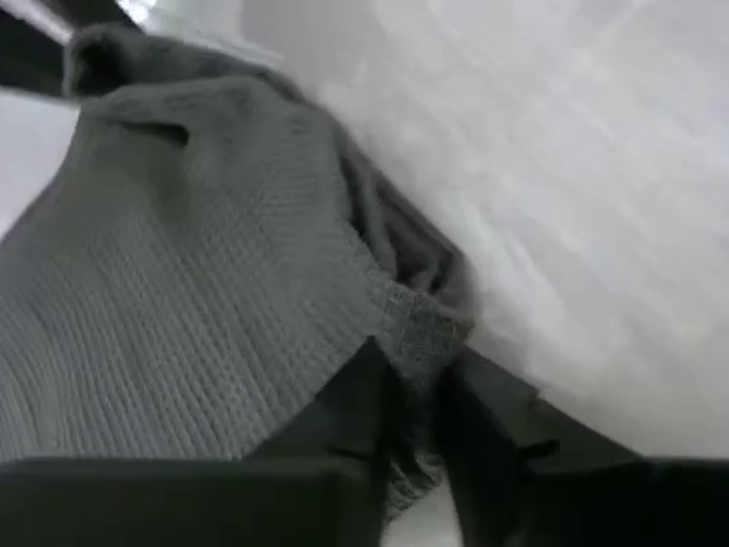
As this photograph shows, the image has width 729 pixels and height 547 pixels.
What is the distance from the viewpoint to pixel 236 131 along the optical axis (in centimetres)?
16.2

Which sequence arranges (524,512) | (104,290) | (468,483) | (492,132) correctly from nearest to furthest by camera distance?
(524,512), (468,483), (492,132), (104,290)

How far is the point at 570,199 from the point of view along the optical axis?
0.108 metres

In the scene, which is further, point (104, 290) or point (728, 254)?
point (104, 290)

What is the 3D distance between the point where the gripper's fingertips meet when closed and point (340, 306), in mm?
27

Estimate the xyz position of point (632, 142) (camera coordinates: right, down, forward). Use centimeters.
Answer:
(5.8, -2.8, 10.4)

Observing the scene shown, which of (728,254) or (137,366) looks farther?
(137,366)

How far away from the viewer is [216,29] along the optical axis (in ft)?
0.619

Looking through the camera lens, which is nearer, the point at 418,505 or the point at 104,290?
the point at 418,505

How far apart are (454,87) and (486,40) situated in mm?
15

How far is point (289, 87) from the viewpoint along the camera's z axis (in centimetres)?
16.0

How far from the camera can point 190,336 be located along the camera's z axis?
0.493 feet

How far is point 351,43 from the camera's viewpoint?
152 millimetres

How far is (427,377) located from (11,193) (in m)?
0.239

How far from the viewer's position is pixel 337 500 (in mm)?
37

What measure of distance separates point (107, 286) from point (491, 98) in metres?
0.141

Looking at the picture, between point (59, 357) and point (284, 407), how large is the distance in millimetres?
99

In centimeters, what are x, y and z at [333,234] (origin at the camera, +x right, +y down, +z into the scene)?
(-0.8, -1.0, 13.1)

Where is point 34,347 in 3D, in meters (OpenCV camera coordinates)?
(-0.124, 0.028, 0.184)

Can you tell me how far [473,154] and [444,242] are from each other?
24mm

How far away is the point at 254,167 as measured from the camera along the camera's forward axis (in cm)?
15.5

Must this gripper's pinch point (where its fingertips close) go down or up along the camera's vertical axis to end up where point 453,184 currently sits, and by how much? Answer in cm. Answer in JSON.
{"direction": "up", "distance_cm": 4.2}

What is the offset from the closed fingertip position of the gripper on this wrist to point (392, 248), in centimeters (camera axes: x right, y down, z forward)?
(-0.4, -2.6, 1.5)

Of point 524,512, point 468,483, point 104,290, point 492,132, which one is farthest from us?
point 104,290

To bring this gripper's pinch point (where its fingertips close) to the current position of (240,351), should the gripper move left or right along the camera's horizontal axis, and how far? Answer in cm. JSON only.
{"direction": "left", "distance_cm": 4.7}

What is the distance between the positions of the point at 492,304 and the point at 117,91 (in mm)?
135

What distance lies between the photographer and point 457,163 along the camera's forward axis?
12.4cm
